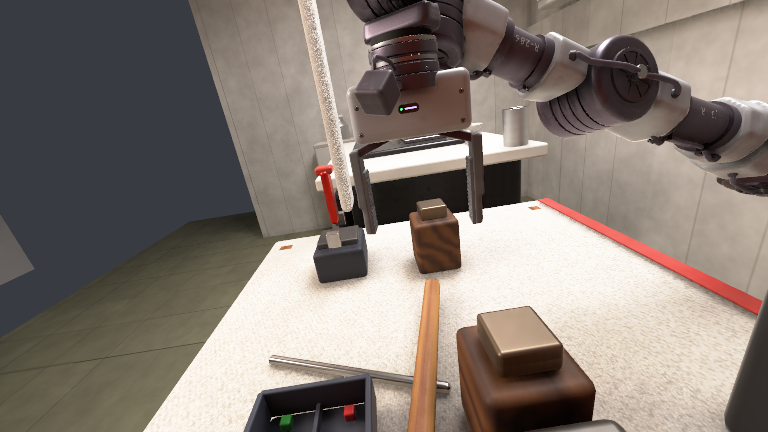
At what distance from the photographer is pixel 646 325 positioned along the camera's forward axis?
453 millimetres

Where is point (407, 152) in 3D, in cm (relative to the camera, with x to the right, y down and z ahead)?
(11.2, -30.2, 140.1)

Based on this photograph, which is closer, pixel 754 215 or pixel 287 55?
pixel 754 215

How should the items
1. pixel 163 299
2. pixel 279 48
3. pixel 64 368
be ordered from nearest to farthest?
pixel 64 368 < pixel 163 299 < pixel 279 48

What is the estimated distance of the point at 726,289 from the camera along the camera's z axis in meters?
0.485

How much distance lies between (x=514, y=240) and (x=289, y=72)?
8.706ft

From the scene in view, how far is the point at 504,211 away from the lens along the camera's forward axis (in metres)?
0.963

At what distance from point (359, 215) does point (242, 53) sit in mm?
2269

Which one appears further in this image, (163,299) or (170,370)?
(163,299)

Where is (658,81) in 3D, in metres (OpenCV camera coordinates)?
(0.314, -0.154, 0.336)

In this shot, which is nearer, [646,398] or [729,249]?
[646,398]

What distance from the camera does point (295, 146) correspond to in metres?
2.911

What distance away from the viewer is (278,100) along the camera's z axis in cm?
276.4

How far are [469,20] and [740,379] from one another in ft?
1.416

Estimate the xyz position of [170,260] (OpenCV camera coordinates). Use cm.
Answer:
(-217.6, 45.3, 299.8)

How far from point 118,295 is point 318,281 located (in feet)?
8.908

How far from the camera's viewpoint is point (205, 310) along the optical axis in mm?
2033

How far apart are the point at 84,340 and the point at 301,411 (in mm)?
2460

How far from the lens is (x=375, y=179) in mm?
1123

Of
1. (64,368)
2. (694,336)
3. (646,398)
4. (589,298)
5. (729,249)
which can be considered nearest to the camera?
(646,398)

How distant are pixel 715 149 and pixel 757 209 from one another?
1.415 meters

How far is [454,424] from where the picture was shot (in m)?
0.358

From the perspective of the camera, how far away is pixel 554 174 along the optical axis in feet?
8.731
